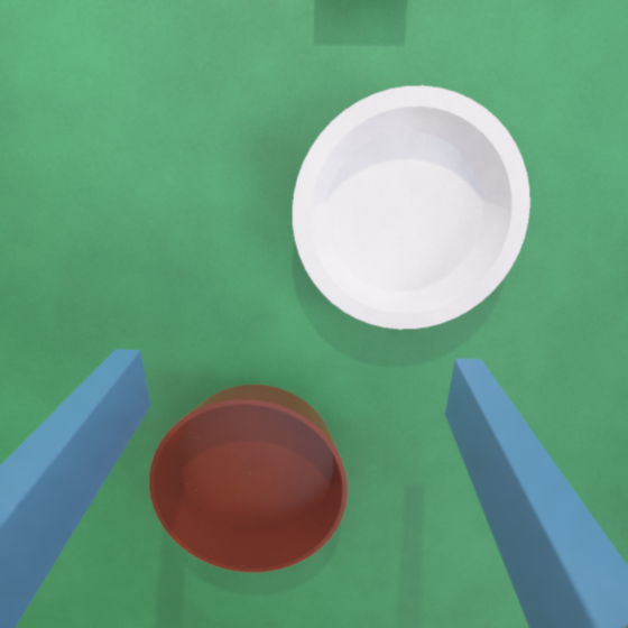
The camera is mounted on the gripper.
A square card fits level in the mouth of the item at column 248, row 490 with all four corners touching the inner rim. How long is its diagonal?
58 millimeters

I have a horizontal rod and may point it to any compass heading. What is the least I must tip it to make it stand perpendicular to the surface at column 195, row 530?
10 degrees

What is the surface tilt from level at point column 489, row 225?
54 degrees

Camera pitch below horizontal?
76 degrees

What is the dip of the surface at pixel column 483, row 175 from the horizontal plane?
52 degrees

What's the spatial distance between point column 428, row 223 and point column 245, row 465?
99 millimeters

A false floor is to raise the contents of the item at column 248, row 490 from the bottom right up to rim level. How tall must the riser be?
14 millimeters

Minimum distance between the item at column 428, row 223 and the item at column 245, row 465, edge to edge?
33 millimeters

